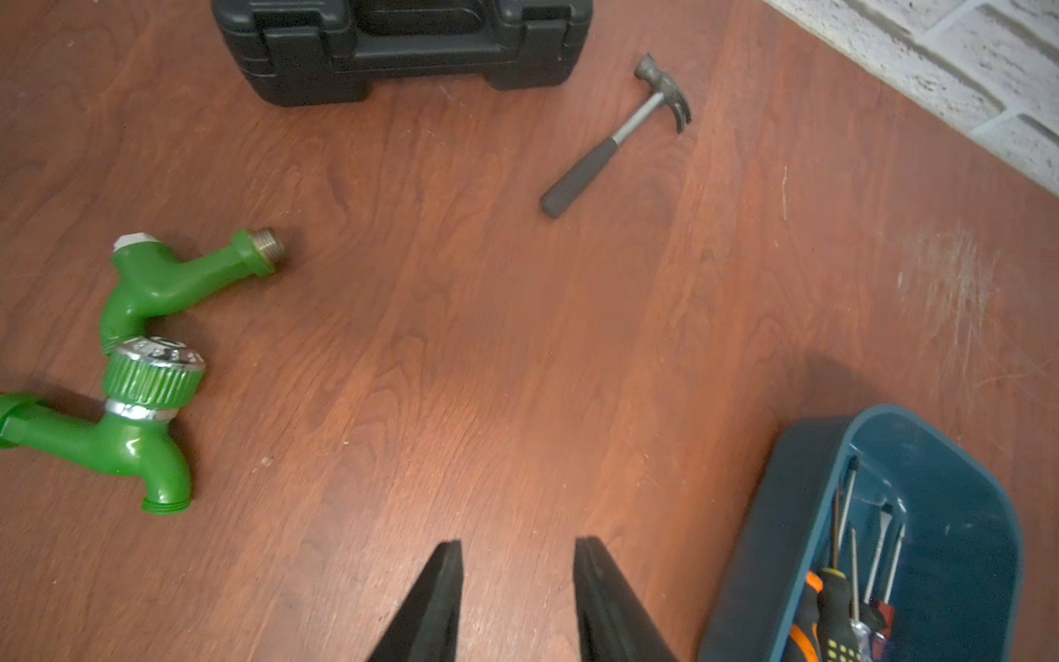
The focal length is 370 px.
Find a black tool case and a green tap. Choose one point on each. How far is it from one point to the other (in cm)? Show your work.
Black tool case: at (310, 49), depth: about 22.2 cm
Green tap: at (163, 286), depth: about 21.2 cm
Difference in the image plane: about 15.6 cm
Depth difference = 22.2 - 21.2 = 1.0 cm
Total distance = sqrt(difference in the image plane^2 + depth difference^2) = sqrt(15.6^2 + 1.0^2) = 15.6 cm
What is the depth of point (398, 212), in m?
0.269
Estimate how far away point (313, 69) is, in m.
0.235
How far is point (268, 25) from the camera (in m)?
0.211
